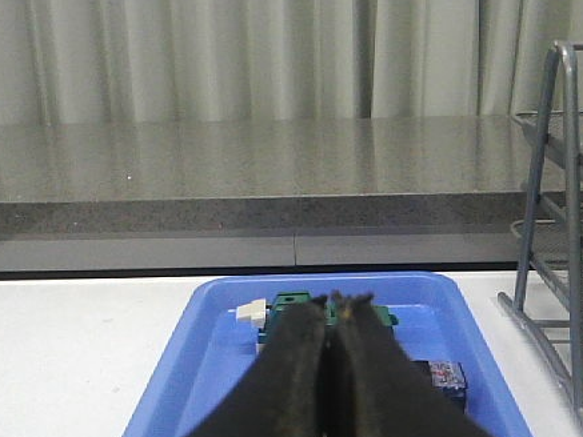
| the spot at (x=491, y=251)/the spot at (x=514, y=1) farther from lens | the spot at (x=514, y=1) |
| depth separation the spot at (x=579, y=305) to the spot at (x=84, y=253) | 35 cm |
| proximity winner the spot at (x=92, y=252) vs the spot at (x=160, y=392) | the spot at (x=160, y=392) |
